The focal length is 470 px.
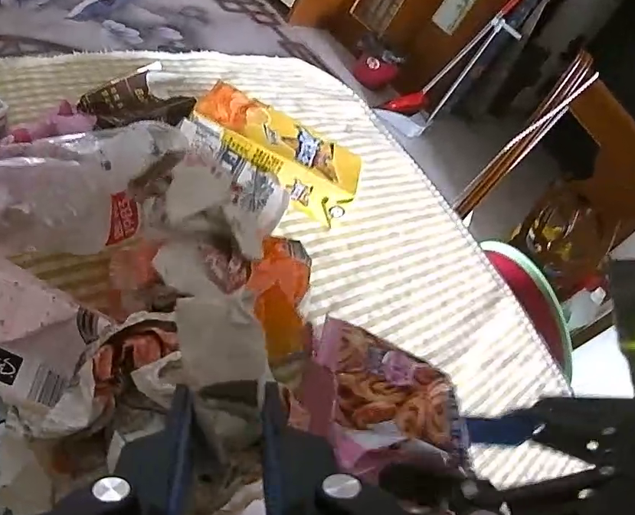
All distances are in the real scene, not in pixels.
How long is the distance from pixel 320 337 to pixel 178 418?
0.407 feet

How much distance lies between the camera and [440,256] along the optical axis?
1.359ft

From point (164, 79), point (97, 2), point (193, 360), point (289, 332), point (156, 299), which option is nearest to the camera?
point (193, 360)

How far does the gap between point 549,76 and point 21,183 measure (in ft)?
12.707

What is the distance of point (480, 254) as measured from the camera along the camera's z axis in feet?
1.479

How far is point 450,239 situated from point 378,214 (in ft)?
0.279

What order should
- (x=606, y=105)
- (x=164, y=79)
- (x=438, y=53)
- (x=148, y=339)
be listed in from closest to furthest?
(x=148, y=339)
(x=164, y=79)
(x=606, y=105)
(x=438, y=53)

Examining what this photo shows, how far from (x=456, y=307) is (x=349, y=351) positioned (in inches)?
7.70

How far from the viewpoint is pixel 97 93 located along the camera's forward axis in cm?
30.1

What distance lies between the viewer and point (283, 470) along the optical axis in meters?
0.086

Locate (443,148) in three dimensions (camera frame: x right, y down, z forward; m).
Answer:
(0.665, -0.560, 2.354)

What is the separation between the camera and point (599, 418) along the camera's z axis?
0.639 feet

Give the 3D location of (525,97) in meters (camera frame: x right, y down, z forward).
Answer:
(1.649, -1.219, 3.249)

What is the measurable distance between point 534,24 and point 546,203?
2.051 meters

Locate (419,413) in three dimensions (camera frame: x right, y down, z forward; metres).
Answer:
(0.051, 0.073, 0.215)

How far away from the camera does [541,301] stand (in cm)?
66.4

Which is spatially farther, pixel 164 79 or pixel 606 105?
pixel 606 105

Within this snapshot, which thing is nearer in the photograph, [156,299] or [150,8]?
[156,299]

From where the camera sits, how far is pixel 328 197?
0.338m

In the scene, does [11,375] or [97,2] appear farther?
[97,2]

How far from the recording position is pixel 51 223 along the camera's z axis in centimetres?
17.7

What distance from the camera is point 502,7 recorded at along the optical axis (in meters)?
1.981

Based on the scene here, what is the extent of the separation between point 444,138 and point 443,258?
220.2cm
